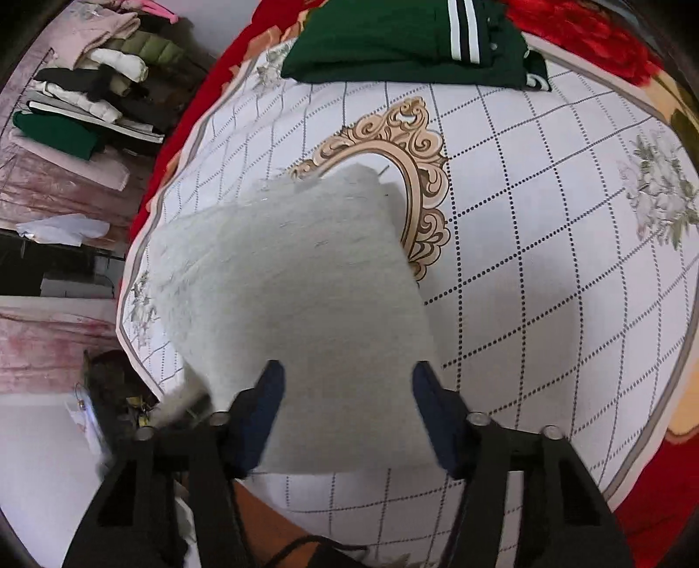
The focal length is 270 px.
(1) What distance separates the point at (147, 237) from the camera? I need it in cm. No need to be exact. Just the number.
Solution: 44
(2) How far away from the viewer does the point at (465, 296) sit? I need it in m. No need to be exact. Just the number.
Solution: 0.21
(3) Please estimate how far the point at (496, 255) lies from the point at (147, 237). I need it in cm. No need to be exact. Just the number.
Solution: 61
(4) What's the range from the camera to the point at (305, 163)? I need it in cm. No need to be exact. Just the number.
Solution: 29
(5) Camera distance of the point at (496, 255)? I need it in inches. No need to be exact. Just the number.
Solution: 8
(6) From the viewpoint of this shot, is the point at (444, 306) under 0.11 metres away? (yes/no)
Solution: No.
